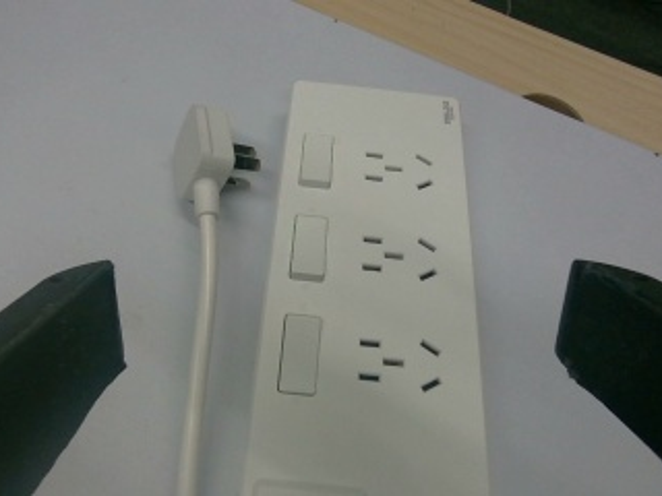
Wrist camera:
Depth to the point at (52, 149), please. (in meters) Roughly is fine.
About 0.22 meters.
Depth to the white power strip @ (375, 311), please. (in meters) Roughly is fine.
About 0.18 meters.
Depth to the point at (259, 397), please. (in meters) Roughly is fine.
About 0.16 meters.
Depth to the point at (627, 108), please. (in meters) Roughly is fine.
About 0.29 meters.
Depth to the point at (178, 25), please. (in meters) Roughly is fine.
About 0.27 meters.
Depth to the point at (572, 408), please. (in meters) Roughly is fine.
About 0.20 meters.
